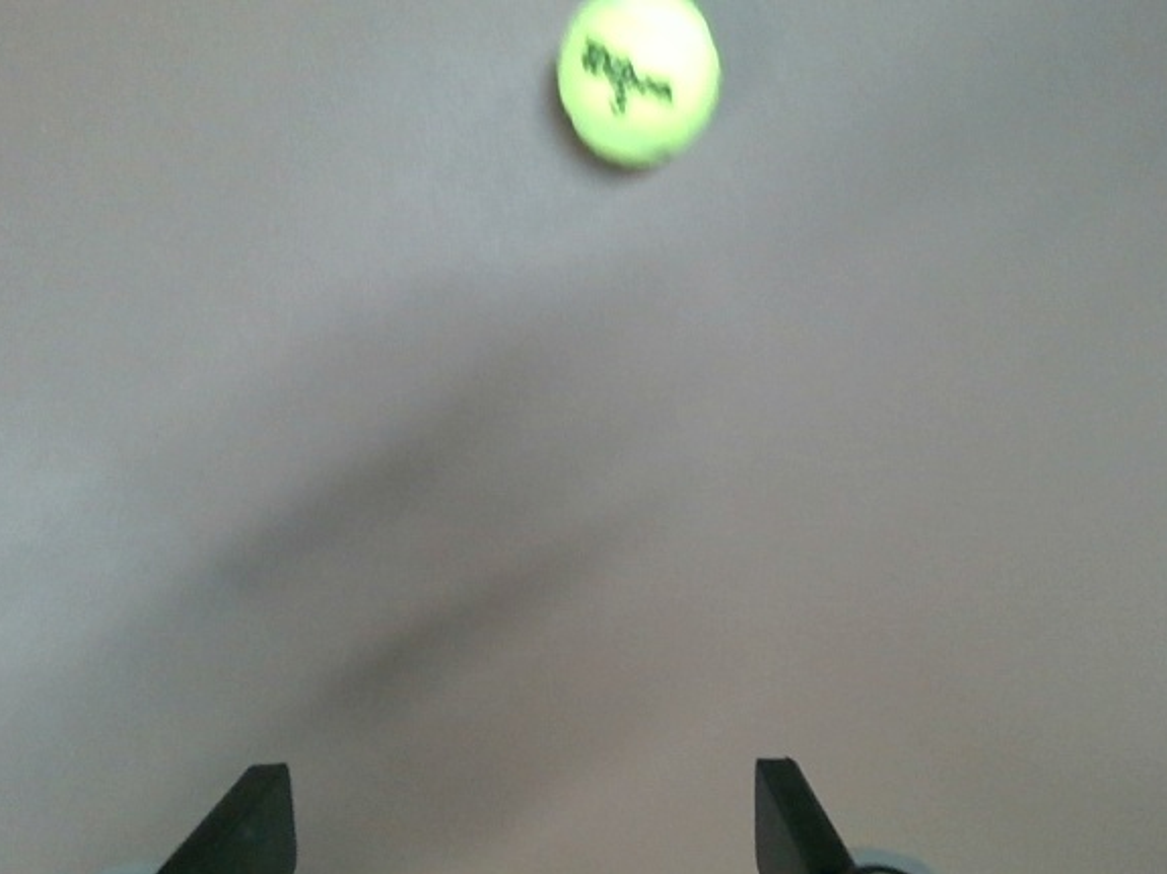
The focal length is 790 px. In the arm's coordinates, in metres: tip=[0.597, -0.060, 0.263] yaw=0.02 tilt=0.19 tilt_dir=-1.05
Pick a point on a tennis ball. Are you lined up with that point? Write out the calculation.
Tennis ball: at (638, 59)
Where the gripper would land: (505, 467)
Offset right in the picture ≈ 0.058 m
Offset up in the picture ≈ 0.180 m
Picture right, in the arm's axes = (cos(yaw), sin(yaw)) = (cos(0.02), sin(0.02)) = (1.000, 0.020)
Picture up, in the arm's axes = (-sin(yaw), cos(yaw)) = (-0.020, 1.000)
Move = offset right × picture right + offset up × picture up = 0.058 × (1.000, 0.020) + 0.180 × (-0.020, 1.000) = (0.054, 0.181) m
Target = tip + move = (0.597, -0.060) + (0.054, 0.181) = (0.651, 0.121) m
Distance to move = √(0.054² + 0.181²) = 0.189 m
Lined up (within 0.02 m)? 0.189 ≥ 0.02, so no
